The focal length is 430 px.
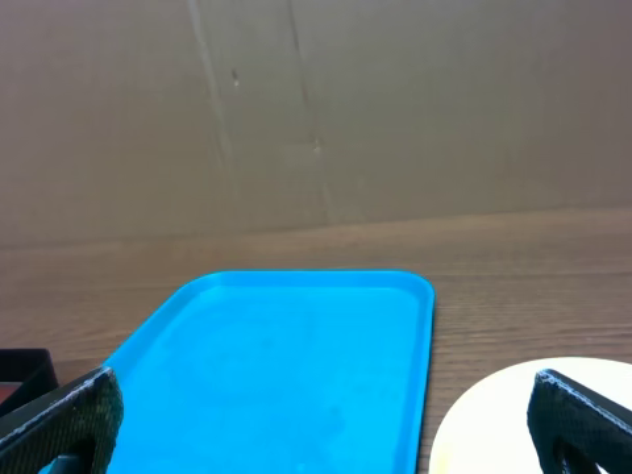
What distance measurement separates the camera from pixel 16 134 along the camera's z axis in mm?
729

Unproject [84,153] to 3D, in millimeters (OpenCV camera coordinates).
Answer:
(-383, -139, 710)

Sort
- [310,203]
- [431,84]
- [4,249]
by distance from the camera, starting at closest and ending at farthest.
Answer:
[431,84] < [310,203] < [4,249]

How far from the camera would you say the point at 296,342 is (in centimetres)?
40.4

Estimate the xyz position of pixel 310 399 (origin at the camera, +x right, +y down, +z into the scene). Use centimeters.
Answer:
(-0.4, 12.8, 33.7)

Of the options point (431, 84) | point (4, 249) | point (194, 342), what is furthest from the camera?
point (4, 249)

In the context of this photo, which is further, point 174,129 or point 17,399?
point 174,129

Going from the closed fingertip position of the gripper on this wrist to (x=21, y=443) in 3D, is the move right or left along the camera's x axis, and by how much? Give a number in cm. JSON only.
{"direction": "left", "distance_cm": 4.7}

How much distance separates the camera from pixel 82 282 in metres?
0.631

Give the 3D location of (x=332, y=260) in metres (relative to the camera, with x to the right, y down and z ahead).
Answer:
(0.021, 0.029, 0.546)

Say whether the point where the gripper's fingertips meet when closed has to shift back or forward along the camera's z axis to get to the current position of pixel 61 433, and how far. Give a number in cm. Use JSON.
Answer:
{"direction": "back", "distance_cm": 1.9}

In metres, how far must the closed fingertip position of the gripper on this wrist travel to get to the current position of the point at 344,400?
0.252

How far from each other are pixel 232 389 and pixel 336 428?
104 millimetres

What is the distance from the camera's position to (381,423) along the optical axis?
0.303 m

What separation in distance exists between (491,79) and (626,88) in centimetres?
14.9

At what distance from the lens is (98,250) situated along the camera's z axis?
734mm

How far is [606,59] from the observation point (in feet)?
1.563

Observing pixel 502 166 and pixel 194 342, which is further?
pixel 502 166

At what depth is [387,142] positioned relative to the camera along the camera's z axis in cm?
58.0

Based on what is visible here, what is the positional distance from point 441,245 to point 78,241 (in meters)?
0.653

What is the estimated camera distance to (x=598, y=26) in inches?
18.36

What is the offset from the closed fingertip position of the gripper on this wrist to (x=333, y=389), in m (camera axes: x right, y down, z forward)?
(0.013, 0.087, 0.248)

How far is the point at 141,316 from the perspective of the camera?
50.8cm

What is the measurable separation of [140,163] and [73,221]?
20.1 cm

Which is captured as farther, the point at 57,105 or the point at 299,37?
the point at 57,105

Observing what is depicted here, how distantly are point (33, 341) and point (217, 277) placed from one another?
0.223 m

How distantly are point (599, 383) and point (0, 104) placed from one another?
890 millimetres
